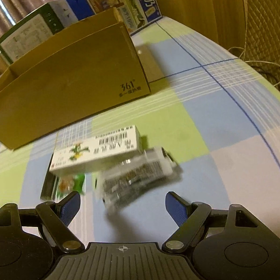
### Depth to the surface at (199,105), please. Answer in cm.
It's 24.4 cm away.

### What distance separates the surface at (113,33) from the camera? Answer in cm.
Somewhere near 19.8 cm.

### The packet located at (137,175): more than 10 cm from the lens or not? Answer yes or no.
Yes

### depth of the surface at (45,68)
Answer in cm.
Roughly 21.1 cm.

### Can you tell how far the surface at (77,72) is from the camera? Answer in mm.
That's 231 mm.

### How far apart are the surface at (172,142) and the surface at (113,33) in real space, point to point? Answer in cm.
Looks like 16.1 cm.

